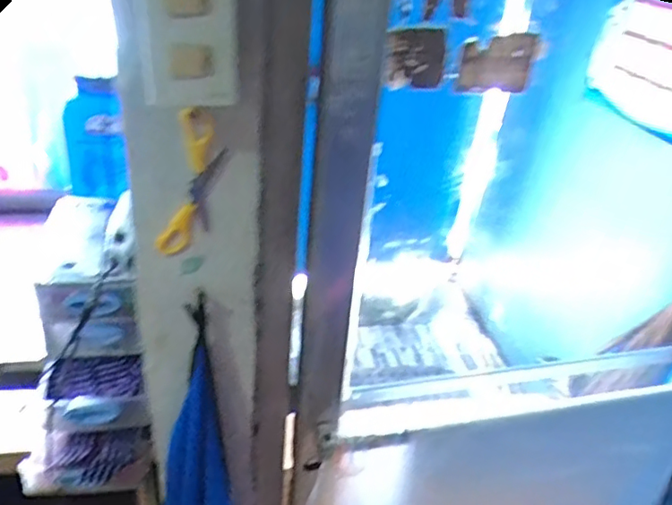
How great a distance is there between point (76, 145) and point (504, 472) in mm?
930

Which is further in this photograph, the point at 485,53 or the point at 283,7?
the point at 485,53

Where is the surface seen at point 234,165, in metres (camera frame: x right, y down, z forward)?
(-0.099, -0.085, 0.547)

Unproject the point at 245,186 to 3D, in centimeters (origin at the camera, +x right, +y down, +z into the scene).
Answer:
(-9.1, -6.6, 56.6)

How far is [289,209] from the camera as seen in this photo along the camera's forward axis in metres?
0.643

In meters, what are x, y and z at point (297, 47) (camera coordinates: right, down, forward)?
(-0.037, -0.200, 0.550)

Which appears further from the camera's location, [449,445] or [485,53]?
[449,445]

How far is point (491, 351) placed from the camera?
2262 millimetres

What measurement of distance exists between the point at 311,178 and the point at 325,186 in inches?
0.78

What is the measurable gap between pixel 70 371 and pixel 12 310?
335 millimetres

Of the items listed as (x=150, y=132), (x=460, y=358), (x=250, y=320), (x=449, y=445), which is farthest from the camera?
(x=460, y=358)

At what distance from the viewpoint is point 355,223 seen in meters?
0.664

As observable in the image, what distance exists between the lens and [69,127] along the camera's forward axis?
96.8 centimetres

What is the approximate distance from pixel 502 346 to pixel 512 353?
5.9 cm

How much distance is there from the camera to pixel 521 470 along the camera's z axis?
98.1cm

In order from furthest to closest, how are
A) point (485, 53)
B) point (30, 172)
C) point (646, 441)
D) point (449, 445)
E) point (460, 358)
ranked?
1. point (460, 358)
2. point (30, 172)
3. point (646, 441)
4. point (449, 445)
5. point (485, 53)

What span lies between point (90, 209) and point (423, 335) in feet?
5.158

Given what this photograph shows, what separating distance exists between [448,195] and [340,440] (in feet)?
5.020

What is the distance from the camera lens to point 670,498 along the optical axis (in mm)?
1198

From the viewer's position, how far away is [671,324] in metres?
1.296

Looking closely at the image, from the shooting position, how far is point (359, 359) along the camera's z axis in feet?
6.976

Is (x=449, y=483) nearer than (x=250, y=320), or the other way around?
(x=250, y=320)

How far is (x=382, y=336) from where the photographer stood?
2.173 meters
